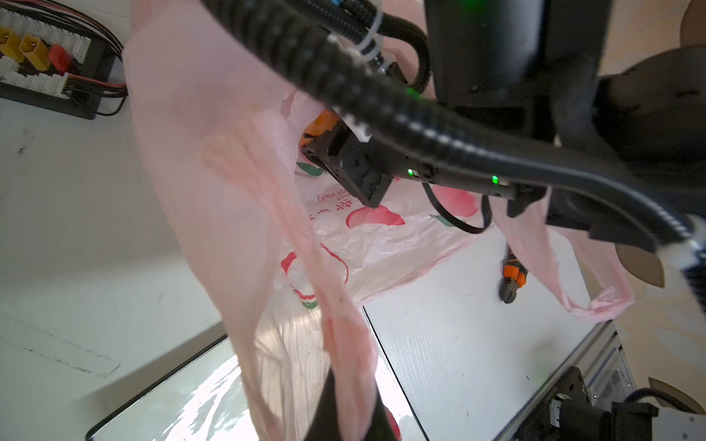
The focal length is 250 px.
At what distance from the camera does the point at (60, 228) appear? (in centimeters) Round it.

About 19 cm.

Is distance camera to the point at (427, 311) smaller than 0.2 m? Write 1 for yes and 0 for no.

0

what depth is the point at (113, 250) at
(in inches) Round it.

About 8 in.

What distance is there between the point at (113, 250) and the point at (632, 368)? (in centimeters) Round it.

About 94 cm.

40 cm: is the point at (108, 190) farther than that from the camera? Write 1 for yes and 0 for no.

0

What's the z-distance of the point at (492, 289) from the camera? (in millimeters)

About 398 mm.

